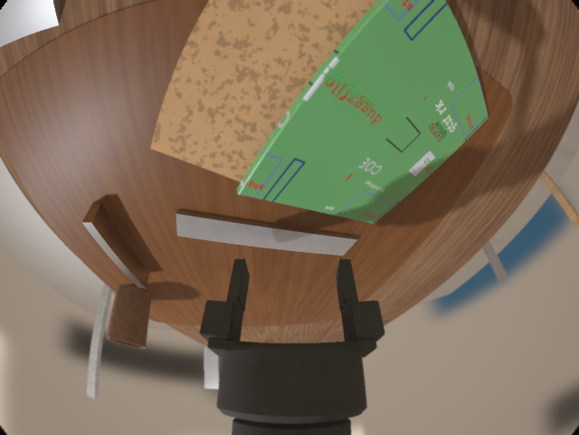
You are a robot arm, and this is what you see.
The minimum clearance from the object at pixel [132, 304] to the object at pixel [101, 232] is 5.4 centimeters.
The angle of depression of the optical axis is 41 degrees.
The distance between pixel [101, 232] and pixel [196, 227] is 7.3 centimeters.
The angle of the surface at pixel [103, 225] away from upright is 0 degrees.
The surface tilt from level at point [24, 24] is 25 degrees.
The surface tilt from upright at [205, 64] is 90 degrees.
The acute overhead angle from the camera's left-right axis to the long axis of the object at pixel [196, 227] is 20 degrees.
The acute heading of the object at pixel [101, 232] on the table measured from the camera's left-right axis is 83 degrees.
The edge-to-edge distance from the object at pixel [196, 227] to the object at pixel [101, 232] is 5.4 centimeters.
